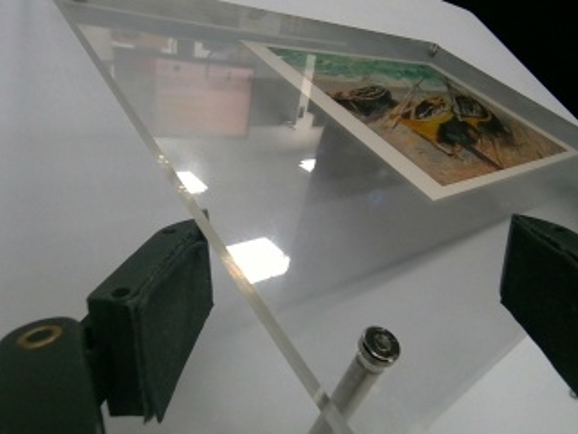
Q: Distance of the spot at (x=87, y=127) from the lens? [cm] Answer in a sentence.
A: Along the camera's viewing axis, the spot at (x=87, y=127) is 16.5cm out.
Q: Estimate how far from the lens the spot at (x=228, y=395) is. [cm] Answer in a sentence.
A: The z-distance from the camera to the spot at (x=228, y=395) is 12.4cm.
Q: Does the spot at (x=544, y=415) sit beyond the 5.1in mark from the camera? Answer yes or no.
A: Yes.
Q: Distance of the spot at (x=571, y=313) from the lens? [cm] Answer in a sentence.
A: The distance between the lens and the spot at (x=571, y=313) is 7.0cm.
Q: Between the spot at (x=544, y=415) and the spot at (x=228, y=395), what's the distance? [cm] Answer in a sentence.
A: Going straight from the spot at (x=544, y=415) to the spot at (x=228, y=395) covers 14.3cm.
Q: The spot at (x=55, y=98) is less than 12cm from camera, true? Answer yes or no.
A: No.
